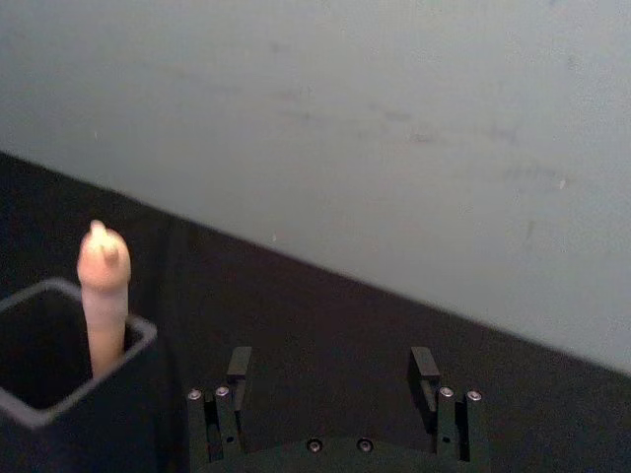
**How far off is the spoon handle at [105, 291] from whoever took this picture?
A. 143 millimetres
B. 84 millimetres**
A

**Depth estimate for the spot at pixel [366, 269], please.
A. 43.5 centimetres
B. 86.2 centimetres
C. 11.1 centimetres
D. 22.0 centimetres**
A

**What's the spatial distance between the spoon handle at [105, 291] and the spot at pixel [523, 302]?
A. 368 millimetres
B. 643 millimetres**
A

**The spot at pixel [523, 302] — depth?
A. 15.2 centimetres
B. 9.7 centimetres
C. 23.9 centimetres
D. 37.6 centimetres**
D

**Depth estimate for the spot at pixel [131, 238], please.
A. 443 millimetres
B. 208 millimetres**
A

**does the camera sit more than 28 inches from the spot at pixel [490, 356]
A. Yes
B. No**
B

